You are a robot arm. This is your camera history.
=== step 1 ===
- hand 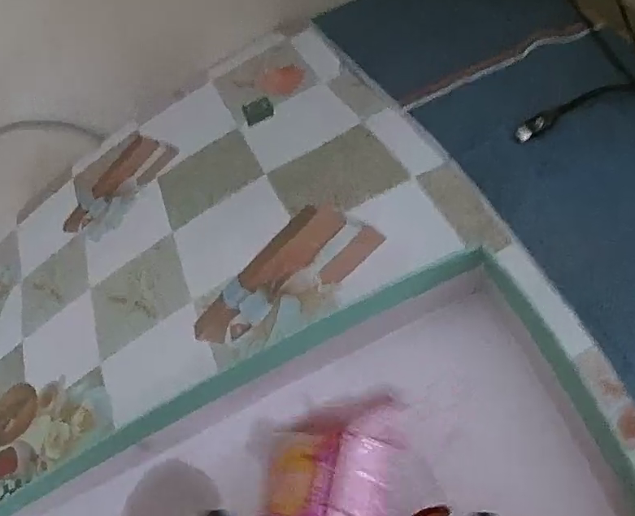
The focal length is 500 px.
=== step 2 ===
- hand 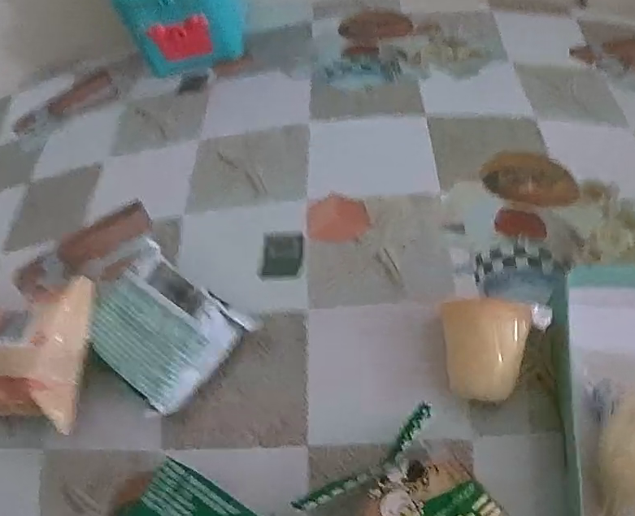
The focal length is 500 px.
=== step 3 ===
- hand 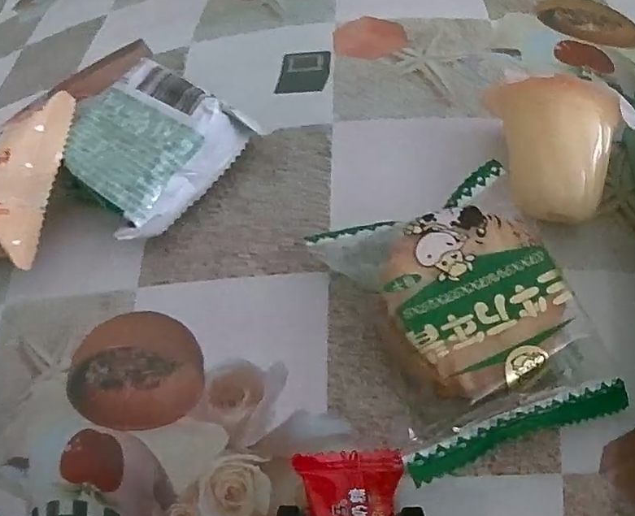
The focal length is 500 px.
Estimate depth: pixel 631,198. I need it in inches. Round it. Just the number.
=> 6
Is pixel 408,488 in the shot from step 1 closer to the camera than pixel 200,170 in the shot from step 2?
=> Yes.
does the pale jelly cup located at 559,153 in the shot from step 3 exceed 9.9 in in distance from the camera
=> No.
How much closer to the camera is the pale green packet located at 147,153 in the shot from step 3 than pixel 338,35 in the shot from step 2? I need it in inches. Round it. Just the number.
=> 7
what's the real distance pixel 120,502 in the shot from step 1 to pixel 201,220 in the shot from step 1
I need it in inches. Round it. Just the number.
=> 7
